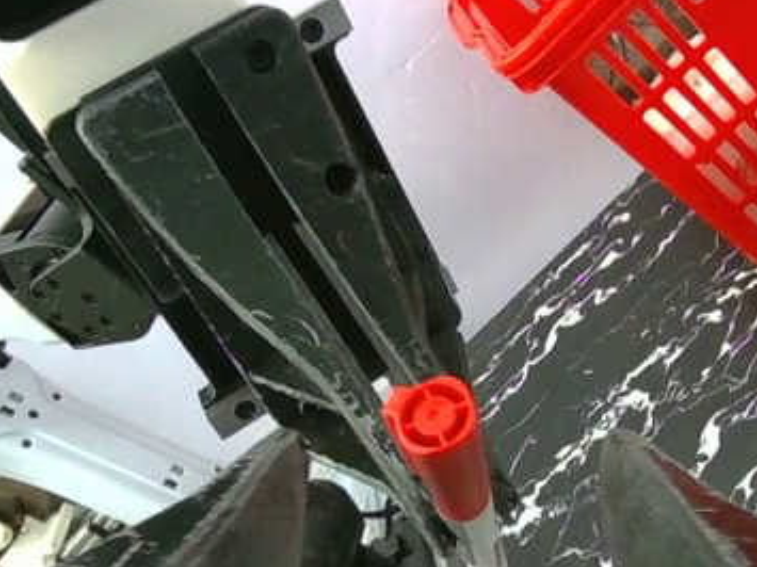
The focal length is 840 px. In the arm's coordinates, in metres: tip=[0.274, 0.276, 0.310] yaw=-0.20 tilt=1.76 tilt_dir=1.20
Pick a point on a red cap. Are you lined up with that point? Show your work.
Red cap: at (440, 440)
Spot straight below the gripper: below the picture
Offset right in the picture ~ 0.015 m
Offset up in the picture ~ -0.024 m (as if seen from straight overhead; perspective puts the point's pixel above the landing spot)
Picture right, in the arm's axes = (cos(yaw), sin(yaw)) = (cos(-0.20), sin(-0.20)) = (0.980, -0.199)
Picture up, in the arm's axes = (-sin(yaw), cos(yaw)) = (0.199, 0.980)
Move = offset right * picture right + offset up * picture up = 0.015 * (0.980, -0.199) + (-0.024) * (0.199, 0.980) = (0.010, -0.027) m
Target = tip + move = (0.274, 0.276) + (0.010, -0.027) = (0.284, 0.249) m
Length of the move = sqrt(0.010**2 + (-0.027)**2) = 0.029 m
Lined up (within 0.02 m)? 0.029 >= 0.02, so no
